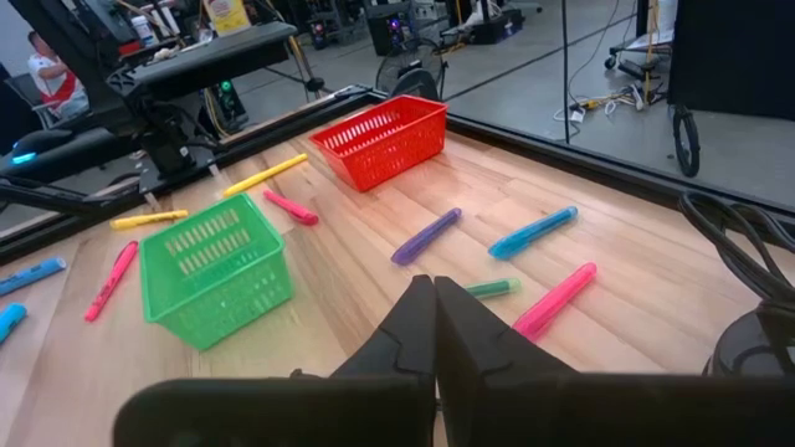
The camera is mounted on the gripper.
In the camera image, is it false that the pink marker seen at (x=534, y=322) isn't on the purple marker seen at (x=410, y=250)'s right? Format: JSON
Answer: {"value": "yes"}
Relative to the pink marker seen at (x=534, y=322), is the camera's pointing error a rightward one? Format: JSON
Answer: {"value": "no"}
